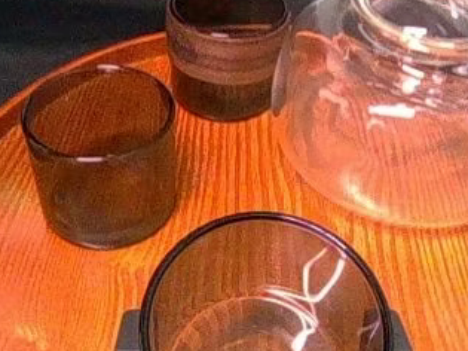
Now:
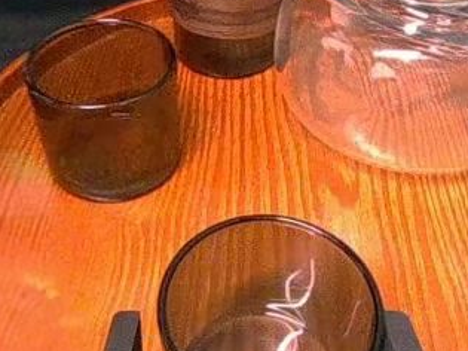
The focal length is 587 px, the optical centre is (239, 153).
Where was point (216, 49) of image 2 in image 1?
[212, 93]
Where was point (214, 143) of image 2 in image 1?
[209, 189]
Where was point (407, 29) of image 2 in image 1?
[404, 87]
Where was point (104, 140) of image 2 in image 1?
[100, 190]
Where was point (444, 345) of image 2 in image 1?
out of view
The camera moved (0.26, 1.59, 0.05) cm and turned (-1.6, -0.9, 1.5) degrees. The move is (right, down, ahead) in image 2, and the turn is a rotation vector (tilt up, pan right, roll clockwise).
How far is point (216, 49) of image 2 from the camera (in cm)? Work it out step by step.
Same point in image 1: (212, 93)
Lens distortion: small
Without the rotation = (212, 93) rotated by (1.6, 0.9, -1.5) degrees = (219, 77)
Parallax in y = 77 - 49 = 28 px
Pixels from centre = 77 - 153 = -76 px
Depth = (focal length · move down - pixels from centre · move ahead) / parallax = (587 · 1.59 - (-76) · 0.05) / 28 = (933.33 - (-3.8)) / 28 = 937.13 / 28 = 33.5 cm
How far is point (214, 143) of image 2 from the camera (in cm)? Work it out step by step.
Same point in image 1: (209, 189)
Lens distortion: small
Without the rotation = (209, 189) rotated by (1.6, 0.9, -1.5) degrees = (219, 173)
Parallax in y = 173 - 143 = 30 px
Pixels from centre = 173 - 153 = 20 px
Depth = (focal length · move down - pixels from centre · move ahead) / parallax = (587 · 1.59 - 20 · 0.05) / 30 = (933.33 - 1) / 30 = 932.33 / 30 = 31.1 cm
